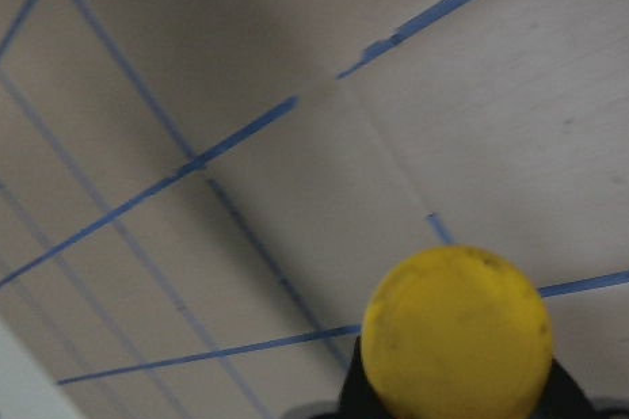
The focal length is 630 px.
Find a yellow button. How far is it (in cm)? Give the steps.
Location: (456, 338)
Edges: (386, 407), (530, 284)
Size in the image = √((530 − 386)² + (407 − 284)²) = 189 px
Real size ≈ 4.0 cm
Distance from the camera = focal length × real size / size in the image = 630 × 4.0 / 189 = 13.3 cm
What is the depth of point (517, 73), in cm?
40.8
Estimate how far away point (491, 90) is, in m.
0.42
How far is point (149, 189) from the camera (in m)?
0.66
